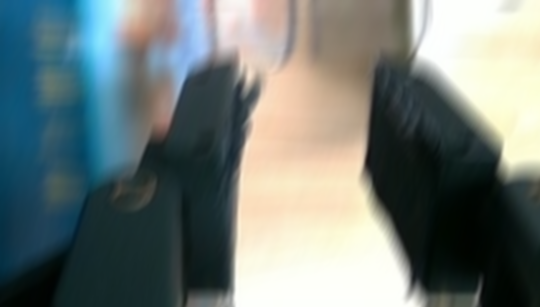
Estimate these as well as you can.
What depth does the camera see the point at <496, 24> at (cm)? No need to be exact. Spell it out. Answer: Forty-seven centimetres
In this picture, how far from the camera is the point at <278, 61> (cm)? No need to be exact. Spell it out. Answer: Forty centimetres
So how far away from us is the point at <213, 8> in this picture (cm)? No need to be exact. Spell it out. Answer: Thirty-seven centimetres
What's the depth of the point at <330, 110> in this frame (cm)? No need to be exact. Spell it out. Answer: Forty-two centimetres
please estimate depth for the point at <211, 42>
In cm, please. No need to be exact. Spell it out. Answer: Thirty-seven centimetres
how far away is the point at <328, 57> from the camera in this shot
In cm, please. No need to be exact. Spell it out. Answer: Forty-one centimetres
